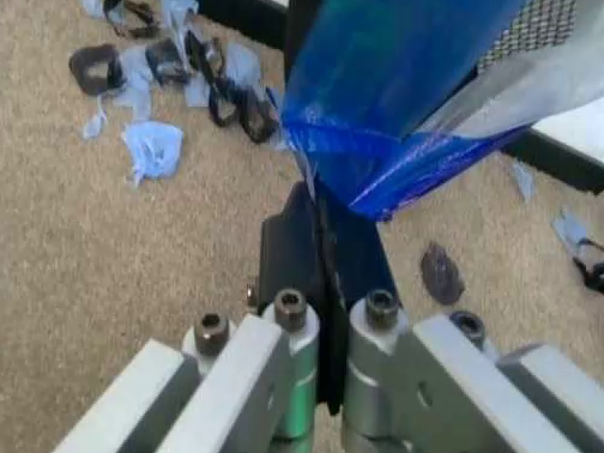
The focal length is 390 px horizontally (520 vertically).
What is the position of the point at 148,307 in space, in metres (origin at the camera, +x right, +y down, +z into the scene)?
(-0.137, 0.054, 0.342)

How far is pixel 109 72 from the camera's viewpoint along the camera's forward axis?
0.412m

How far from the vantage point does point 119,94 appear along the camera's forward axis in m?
0.409

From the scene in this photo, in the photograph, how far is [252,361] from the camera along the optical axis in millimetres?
72

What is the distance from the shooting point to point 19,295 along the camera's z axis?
301mm

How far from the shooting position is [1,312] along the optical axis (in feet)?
0.954

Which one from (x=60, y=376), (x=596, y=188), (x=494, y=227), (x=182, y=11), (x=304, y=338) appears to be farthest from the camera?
(x=596, y=188)

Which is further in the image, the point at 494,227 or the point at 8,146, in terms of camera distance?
the point at 494,227

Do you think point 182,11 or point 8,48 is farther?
point 182,11

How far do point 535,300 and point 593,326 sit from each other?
0.108m

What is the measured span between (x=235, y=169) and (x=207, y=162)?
1.25 inches

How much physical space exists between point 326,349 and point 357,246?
2.5cm

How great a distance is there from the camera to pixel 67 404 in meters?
0.289

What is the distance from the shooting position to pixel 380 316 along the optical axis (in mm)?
88

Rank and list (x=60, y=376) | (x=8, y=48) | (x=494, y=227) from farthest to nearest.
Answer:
(x=494, y=227), (x=8, y=48), (x=60, y=376)

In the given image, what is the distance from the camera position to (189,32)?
0.460 m

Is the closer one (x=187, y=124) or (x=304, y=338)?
(x=304, y=338)

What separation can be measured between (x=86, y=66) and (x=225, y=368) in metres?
0.428

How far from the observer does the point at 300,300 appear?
0.296ft

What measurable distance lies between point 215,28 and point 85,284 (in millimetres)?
305

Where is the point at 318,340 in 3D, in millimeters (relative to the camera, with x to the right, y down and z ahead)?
(4, 19, 90)

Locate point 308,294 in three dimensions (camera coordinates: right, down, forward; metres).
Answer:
(0.002, 0.012, 0.097)

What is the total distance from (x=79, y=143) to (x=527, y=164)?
68.9 cm
